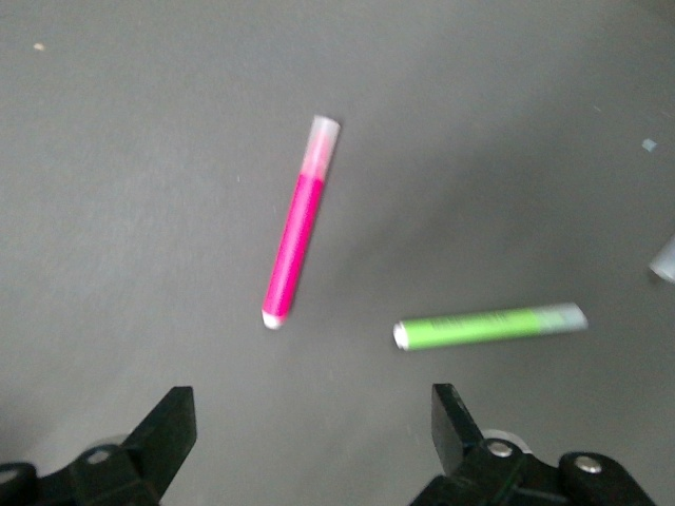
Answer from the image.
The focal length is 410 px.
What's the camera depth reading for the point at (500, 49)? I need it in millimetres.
260 millimeters
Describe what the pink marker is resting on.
a plain grey surface
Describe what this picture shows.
A pink marker and a green marker lie on a grey surface, with part of a whitish object at the right edge and two black gripper fingers at the bottom.
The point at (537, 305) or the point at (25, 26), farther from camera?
the point at (537, 305)
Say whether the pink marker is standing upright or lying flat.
lying flat
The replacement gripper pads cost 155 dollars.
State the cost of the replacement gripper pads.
155 dollars
